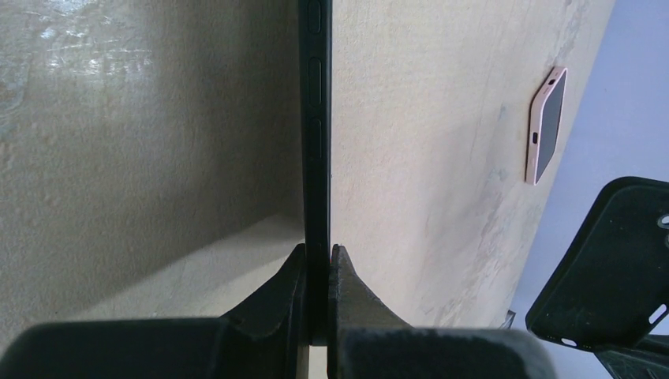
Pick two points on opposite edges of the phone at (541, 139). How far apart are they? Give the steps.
True span ≈ 15.0 cm
Edge pixels: (535, 184), (551, 70)
Span in the image = √((551 - 535)² + (184 - 70)²) = 115 px
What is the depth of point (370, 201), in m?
0.217
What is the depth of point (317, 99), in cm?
8.7
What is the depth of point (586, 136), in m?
0.579
